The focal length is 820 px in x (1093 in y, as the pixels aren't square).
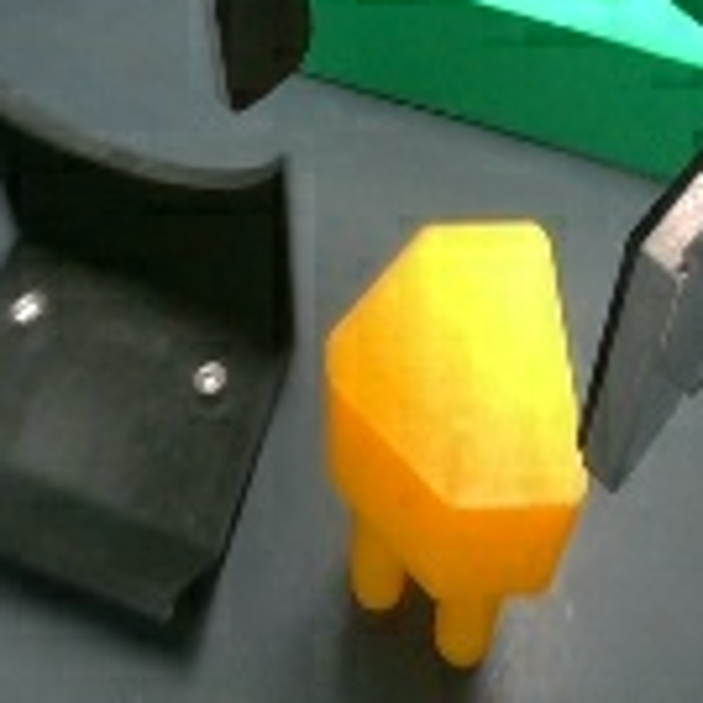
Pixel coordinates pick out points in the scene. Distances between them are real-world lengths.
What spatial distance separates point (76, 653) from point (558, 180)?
0.242 m

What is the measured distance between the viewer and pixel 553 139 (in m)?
0.364

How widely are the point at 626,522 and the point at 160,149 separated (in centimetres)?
22.9

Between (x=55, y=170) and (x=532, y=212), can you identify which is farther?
(x=532, y=212)

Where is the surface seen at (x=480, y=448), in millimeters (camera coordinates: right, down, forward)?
(29, 17, 186)

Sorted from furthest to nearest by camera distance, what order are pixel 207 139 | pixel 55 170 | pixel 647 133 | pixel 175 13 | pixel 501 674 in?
pixel 175 13, pixel 207 139, pixel 647 133, pixel 55 170, pixel 501 674

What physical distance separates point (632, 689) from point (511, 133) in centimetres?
19.3

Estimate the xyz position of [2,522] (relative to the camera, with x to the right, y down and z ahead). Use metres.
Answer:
(-0.105, 0.039, 0.249)

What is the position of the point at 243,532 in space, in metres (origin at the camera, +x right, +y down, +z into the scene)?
(-0.037, 0.047, 0.286)

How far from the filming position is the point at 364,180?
1.179ft

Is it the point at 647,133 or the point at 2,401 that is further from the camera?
the point at 647,133

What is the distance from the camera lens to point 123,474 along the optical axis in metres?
0.288

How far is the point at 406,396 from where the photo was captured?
19.2cm

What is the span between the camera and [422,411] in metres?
0.190

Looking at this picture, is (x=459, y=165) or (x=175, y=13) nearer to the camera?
(x=459, y=165)

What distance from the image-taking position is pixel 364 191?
0.357 m

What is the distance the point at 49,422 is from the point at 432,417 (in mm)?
166

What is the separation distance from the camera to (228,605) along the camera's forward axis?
0.275 meters

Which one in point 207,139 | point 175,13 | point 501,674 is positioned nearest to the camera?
point 501,674

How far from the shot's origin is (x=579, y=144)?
362 mm

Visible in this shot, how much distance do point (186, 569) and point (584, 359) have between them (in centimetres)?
16.4

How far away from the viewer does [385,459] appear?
0.191 metres

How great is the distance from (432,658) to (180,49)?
248 millimetres
